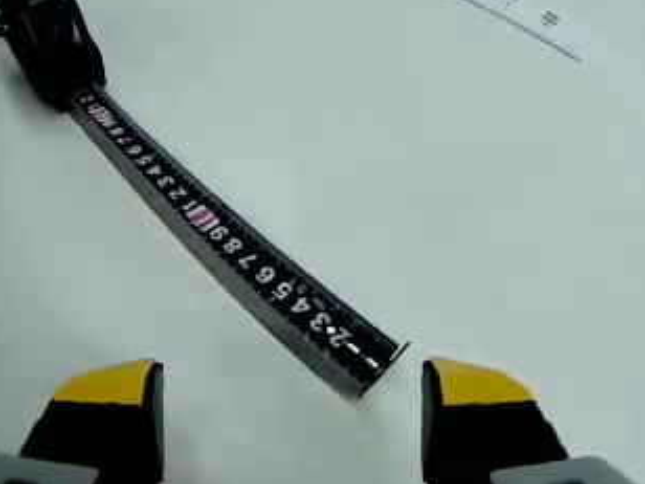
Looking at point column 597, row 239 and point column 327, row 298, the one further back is point column 597, row 239.
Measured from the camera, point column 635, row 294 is eight inches away.
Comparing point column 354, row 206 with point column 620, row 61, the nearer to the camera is point column 354, row 206.
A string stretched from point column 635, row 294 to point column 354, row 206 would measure six inches.
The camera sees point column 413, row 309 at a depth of eight inches.
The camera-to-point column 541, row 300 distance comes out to eight inches.
